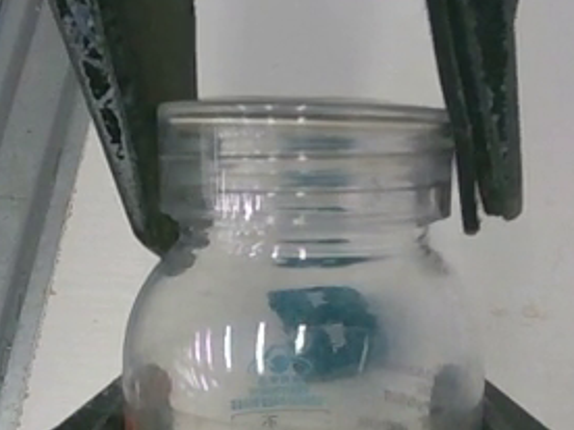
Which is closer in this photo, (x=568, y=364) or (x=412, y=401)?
(x=412, y=401)

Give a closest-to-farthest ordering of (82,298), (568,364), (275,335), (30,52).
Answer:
(275,335)
(568,364)
(82,298)
(30,52)

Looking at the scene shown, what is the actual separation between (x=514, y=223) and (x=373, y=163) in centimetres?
26.6

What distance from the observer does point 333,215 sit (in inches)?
3.77

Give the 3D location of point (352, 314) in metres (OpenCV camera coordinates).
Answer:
(0.008, 0.012, 0.095)

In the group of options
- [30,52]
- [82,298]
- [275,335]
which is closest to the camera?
[275,335]

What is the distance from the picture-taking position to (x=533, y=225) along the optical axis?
1.136ft

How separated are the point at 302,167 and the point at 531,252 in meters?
0.27

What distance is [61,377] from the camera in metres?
0.33

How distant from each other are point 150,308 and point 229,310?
0.56 inches

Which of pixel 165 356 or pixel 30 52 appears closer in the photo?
pixel 165 356

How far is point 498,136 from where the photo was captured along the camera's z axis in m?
0.10

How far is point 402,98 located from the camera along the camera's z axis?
0.38m

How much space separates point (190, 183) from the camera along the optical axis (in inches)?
3.96

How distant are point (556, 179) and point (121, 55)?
286 millimetres

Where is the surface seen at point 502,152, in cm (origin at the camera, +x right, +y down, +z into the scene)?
(2.7, -0.8, 10.3)

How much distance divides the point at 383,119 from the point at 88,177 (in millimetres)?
289

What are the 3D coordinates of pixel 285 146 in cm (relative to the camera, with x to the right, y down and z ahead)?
(0.0, -0.8, 9.5)

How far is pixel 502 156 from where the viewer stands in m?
0.10

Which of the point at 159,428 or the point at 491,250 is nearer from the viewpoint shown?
the point at 159,428

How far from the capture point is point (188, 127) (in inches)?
3.92

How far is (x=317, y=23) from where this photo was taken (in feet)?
1.32

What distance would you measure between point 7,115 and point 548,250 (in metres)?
0.26
